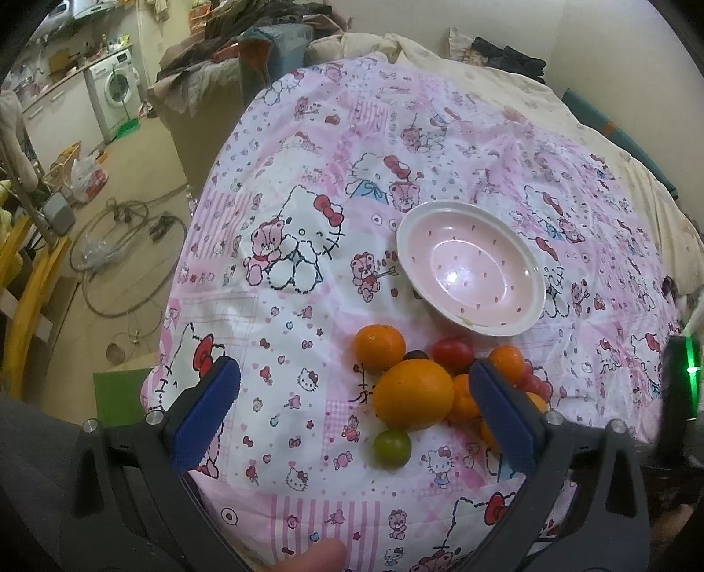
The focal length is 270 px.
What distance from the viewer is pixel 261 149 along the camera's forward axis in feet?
1.21

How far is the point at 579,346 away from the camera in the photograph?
10.07 inches

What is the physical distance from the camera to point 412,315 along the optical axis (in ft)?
0.86

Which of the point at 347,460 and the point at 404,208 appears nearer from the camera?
the point at 347,460

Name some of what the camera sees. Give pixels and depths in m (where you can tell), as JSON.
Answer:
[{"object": "yellow rail", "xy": [31, 304]}, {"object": "washing machine", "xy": [115, 89]}, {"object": "empty pink plate", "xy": [470, 269], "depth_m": 0.313}, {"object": "green fruit", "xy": [391, 447], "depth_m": 0.172}, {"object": "dark grape", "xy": [416, 355]}, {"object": "pink cartoon-print cloth", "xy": [308, 282], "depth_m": 0.253}]

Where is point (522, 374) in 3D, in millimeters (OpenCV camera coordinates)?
(165, 90, 217)

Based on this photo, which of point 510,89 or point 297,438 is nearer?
point 297,438

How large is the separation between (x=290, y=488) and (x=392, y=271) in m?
0.23

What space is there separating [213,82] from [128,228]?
81.1cm

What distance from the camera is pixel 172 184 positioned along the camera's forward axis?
105.0 centimetres

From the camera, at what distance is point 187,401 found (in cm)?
7.0

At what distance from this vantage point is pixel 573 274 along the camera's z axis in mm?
317

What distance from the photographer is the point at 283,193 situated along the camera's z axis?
30.5cm

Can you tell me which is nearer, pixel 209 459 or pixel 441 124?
pixel 209 459

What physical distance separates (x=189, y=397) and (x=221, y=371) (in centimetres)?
2.0

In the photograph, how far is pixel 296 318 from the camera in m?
0.23

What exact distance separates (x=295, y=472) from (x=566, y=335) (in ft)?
1.08

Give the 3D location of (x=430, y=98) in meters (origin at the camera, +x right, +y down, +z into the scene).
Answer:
(0.189, -0.455, 0.540)
